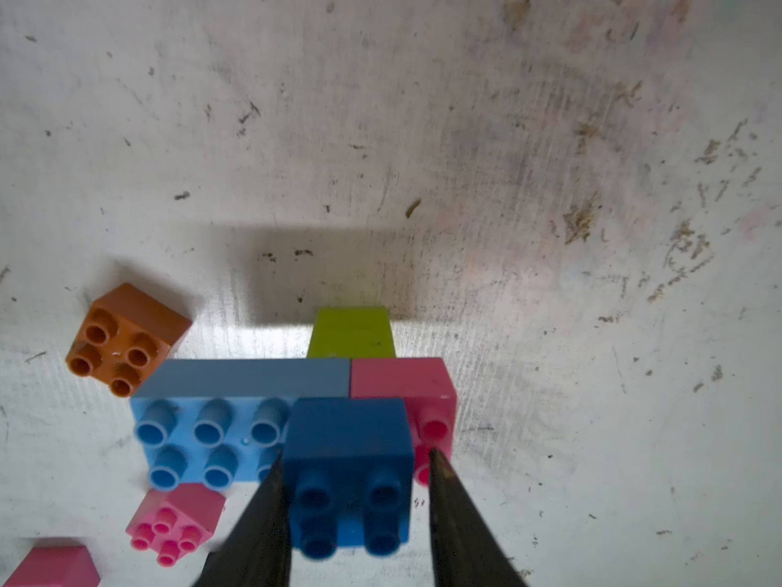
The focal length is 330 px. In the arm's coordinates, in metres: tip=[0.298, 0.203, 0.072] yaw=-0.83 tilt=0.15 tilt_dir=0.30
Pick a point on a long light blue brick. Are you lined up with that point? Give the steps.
Long light blue brick: at (209, 437)
Spot straight below the gripper: (364, 474)
Error right in the image ~ -0.046 m
Error up in the image ~ 0.009 m
Image right, in the arm's axes = (cos(yaw), sin(yaw)) = (cos(-0.83), sin(-0.83)) = (0.675, -0.738)
Image up, in the arm's axes = (-sin(yaw), cos(yaw)) = (0.738, 0.675)
Move = error right * image right + error up * image up = -0.046 * (0.675, -0.738) + 0.009 * (0.738, 0.675) = (-0.024, 0.040) m
Target = tip + move = (0.298, 0.203) + (-0.024, 0.040) = (0.274, 0.243) m
Length of the move = sqrt((-0.024)**2 + 0.040**2) = 0.047 m
Lined up (within 0.02 m)? 0.047 >= 0.02, so no
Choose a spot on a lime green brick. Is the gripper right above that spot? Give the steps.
Lime green brick: at (351, 333)
Spot straight below the gripper: (364, 474)
Error right in the image ~ -0.002 m
Error up in the image ~ 0.021 m
Image right, in the arm's axes = (cos(yaw), sin(yaw)) = (cos(-0.83), sin(-0.83)) = (0.675, -0.738)
Image up, in the arm's axes = (-sin(yaw), cos(yaw)) = (0.738, 0.675)
Move = error right * image right + error up * image up = -0.002 * (0.675, -0.738) + 0.021 * (0.738, 0.675) = (0.014, 0.016) m
Target = tip + move = (0.298, 0.203) + (0.014, 0.016) = (0.312, 0.219) m
Length of the move = sqrt(0.014**2 + 0.016**2) = 0.021 m
Lined up (within 0.02 m)? 0.021 >= 0.02, so no
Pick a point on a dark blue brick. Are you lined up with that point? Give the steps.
Dark blue brick: at (348, 467)
Spot straight below the gripper: (364, 474)
Error right in the image ~ -0.005 m
Error up in the image ~ 0.017 m
Image right, in the arm's axes = (cos(yaw), sin(yaw)) = (cos(-0.83), sin(-0.83)) = (0.675, -0.738)
Image up, in the arm's axes = (-sin(yaw), cos(yaw)) = (0.738, 0.675)
Move = error right * image right + error up * image up = -0.005 * (0.675, -0.738) + 0.017 * (0.738, 0.675) = (0.009, 0.015) m
Target = tip + move = (0.298, 0.203) + (0.009, 0.015) = (0.307, 0.218) m
Length of the move = sqrt(0.009**2 + 0.015**2) = 0.017 m
Lined up (within 0.02 m)? 0.017 < 0.02, so yes
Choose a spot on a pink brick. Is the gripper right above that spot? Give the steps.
Pink brick: at (402, 379)
Spot straight below the gripper: (364, 474)
Error right in the image ~ 0.012 m
Error up in the image ~ 0.023 m
Image right, in the arm's axes = (cos(yaw), sin(yaw)) = (cos(-0.83), sin(-0.83)) = (0.675, -0.738)
Image up, in the arm's axes = (-sin(yaw), cos(yaw)) = (0.738, 0.675)
Move = error right * image right + error up * image up = 0.012 * (0.675, -0.738) + 0.023 * (0.738, 0.675) = (0.025, 0.007) m
Target = tip + move = (0.298, 0.203) + (0.025, 0.007) = (0.323, 0.210) m
Length of the move = sqrt(0.025**2 + 0.007**2) = 0.026 m
Lined up (within 0.02 m)? 0.026 >= 0.02, so no
